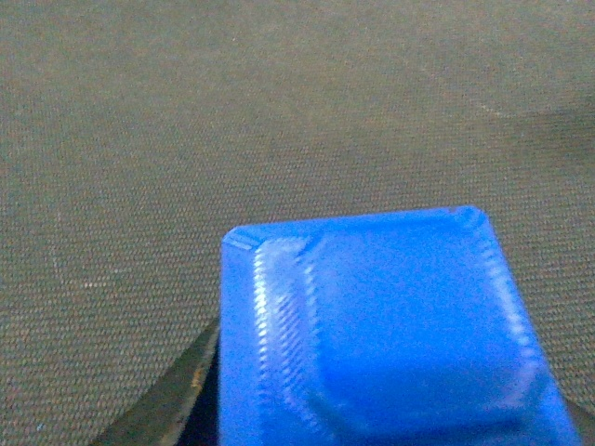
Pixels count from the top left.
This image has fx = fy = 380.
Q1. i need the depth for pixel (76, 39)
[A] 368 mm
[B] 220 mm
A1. [B]

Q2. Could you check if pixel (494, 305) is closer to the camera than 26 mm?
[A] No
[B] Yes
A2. [A]

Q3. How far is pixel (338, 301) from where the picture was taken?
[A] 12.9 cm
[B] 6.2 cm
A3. [B]

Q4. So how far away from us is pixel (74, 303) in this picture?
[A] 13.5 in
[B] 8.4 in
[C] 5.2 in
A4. [C]

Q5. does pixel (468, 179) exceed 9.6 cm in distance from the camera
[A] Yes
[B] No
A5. [A]

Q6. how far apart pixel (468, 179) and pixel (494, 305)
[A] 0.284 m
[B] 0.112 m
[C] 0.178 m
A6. [B]

